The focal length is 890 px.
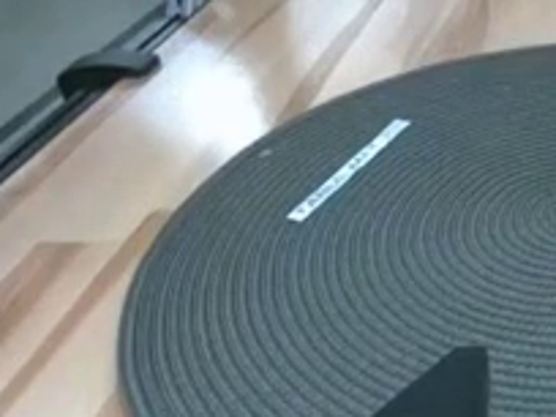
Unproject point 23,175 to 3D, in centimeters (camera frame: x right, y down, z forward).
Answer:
(-13.0, -1.7, 52.2)

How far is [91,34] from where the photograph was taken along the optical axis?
2.477 ft

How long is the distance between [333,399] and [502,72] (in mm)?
264

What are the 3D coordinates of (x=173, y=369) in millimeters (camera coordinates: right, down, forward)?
(-36, 58, 339)

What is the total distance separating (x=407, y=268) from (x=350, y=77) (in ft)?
0.704

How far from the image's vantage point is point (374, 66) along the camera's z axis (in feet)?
1.817

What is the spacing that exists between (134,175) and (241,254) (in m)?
0.117

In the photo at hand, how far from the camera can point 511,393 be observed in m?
0.281

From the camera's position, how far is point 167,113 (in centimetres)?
55.5

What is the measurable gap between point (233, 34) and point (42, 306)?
0.312m

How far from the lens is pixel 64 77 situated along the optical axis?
62.0 cm

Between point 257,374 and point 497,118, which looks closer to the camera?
point 257,374

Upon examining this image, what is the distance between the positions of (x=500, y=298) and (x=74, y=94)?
1.227 ft

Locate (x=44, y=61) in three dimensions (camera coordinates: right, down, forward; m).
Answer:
(-0.170, -0.112, 0.746)

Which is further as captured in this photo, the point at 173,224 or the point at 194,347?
the point at 173,224

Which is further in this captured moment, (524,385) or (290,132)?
(290,132)

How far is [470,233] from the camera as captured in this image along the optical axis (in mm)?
366

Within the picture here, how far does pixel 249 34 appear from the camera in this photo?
2.135 ft

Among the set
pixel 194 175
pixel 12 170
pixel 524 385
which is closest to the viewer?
pixel 524 385

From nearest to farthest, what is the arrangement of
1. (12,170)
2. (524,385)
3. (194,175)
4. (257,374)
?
1. (524,385)
2. (257,374)
3. (194,175)
4. (12,170)

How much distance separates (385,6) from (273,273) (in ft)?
1.093

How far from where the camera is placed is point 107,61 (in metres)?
0.632

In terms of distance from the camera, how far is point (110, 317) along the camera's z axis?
380mm
